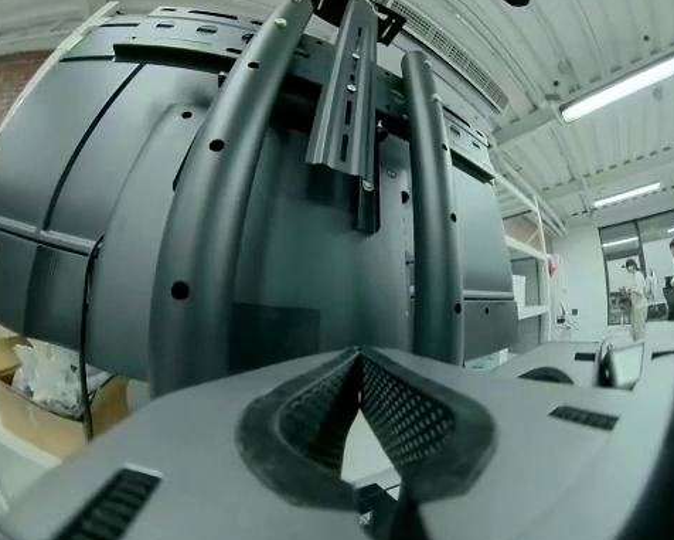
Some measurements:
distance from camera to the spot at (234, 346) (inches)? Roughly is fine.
7 inches.

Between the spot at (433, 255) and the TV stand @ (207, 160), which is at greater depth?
The spot at (433, 255).

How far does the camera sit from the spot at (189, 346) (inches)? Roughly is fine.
5 inches.

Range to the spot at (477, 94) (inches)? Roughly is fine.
42 inches.

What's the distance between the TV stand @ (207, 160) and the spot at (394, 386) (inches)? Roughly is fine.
6 inches.

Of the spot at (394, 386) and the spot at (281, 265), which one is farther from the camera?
The spot at (281, 265).

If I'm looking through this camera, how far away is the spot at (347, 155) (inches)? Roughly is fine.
8 inches.

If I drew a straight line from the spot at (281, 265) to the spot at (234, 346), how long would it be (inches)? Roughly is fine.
3 inches.

